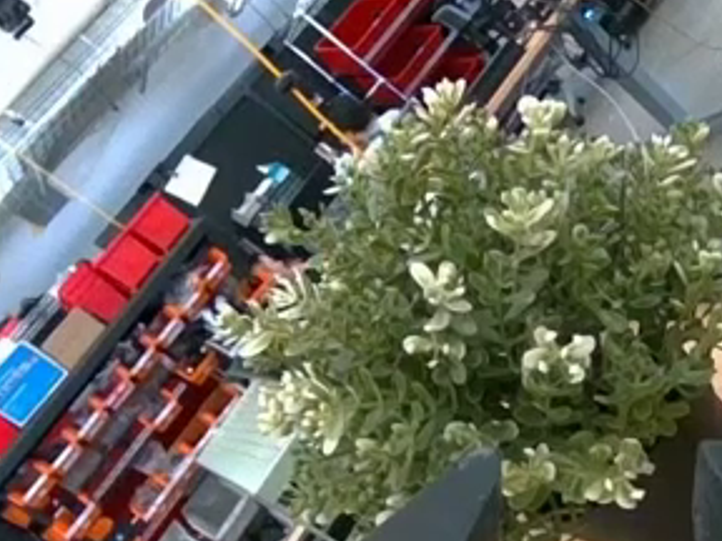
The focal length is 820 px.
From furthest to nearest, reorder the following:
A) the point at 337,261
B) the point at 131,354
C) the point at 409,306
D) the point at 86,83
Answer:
the point at 86,83
the point at 131,354
the point at 337,261
the point at 409,306

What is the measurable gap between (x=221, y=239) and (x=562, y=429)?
212.6 cm

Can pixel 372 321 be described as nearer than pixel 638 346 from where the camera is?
No

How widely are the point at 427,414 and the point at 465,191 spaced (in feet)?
0.239

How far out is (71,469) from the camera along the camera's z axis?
2252mm

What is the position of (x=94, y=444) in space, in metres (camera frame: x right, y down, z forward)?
(-0.686, 0.463, 2.256)

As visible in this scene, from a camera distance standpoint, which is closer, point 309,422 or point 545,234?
point 545,234

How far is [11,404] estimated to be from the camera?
221.5 centimetres

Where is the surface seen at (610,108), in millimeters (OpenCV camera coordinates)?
(1003, -652, 3193)

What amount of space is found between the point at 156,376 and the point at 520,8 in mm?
1848

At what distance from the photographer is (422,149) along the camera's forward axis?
273mm

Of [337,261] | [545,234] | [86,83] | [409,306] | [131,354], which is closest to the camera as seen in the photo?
[545,234]

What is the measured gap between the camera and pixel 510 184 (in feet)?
0.851

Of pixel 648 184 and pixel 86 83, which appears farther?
pixel 86 83

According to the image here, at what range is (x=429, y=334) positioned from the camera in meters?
0.251

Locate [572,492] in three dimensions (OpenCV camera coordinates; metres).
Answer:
(0.061, 0.064, 0.223)

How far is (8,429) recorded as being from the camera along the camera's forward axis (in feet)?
7.453

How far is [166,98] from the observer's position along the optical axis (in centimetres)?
398.3

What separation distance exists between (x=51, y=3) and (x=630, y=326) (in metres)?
4.002

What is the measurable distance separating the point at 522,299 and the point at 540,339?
0.046 ft

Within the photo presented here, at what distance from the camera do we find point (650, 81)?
3.097 meters

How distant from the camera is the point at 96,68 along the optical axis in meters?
3.908

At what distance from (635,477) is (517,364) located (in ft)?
0.177
